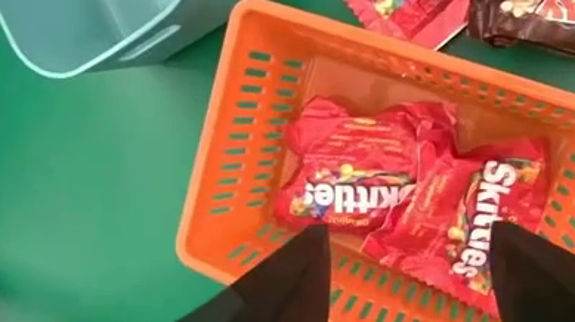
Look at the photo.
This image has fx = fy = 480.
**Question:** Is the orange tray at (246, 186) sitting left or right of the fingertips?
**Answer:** left

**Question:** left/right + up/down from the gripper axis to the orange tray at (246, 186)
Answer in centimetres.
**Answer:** left by 6.4, then down by 2.9

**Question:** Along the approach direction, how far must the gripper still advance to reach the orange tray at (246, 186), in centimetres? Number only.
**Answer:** 11.1

